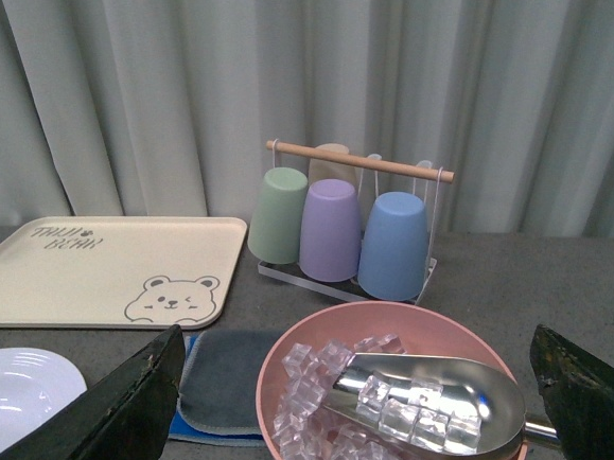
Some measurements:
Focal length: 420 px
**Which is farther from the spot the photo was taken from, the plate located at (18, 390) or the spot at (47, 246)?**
spot at (47, 246)

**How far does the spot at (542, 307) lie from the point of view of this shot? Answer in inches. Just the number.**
21.4

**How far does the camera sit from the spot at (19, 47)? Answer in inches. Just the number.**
23.0

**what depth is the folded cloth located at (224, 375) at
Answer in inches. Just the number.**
17.2

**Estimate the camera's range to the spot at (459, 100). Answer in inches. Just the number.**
25.0

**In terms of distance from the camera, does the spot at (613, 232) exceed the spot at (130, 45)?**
Yes.

